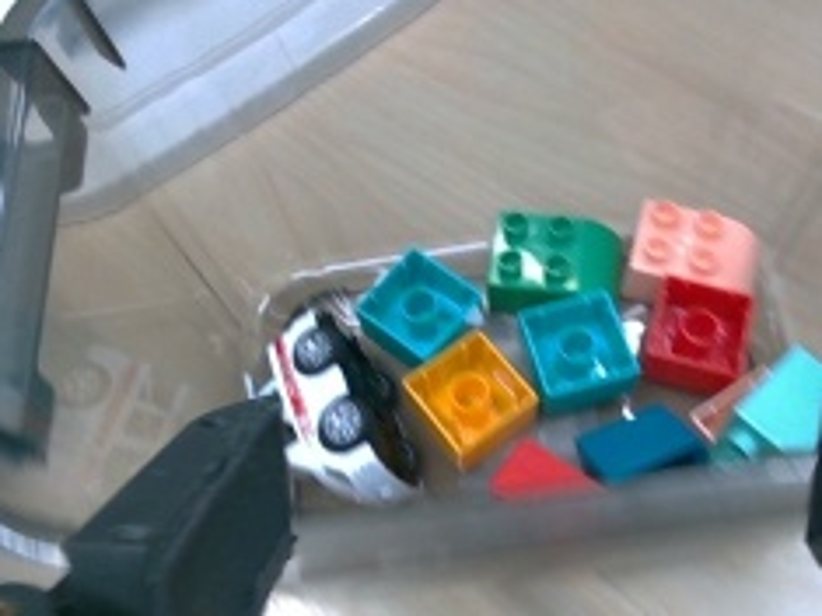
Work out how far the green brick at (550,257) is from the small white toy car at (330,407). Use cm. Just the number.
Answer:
9.8
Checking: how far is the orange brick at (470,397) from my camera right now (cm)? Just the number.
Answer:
25.6
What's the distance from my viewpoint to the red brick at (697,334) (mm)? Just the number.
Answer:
260
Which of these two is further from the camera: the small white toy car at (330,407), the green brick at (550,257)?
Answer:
green brick
